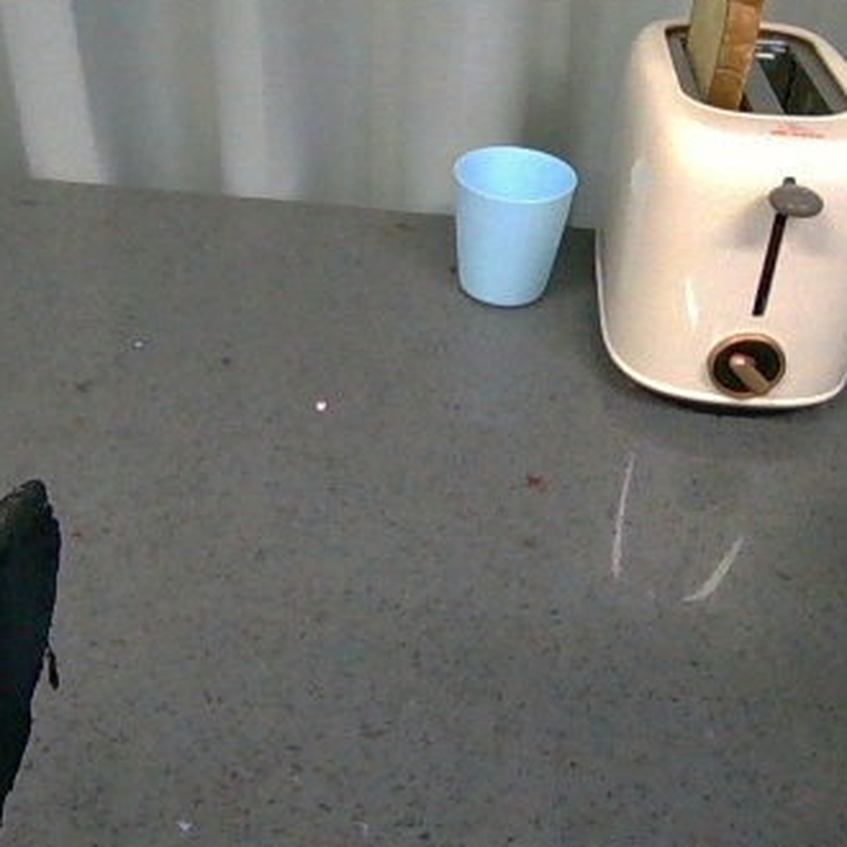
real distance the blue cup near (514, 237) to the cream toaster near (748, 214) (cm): 16.2
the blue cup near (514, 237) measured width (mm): 65
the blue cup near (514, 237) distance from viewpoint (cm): 62.5
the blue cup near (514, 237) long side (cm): 10.5
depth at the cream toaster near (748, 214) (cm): 49.4
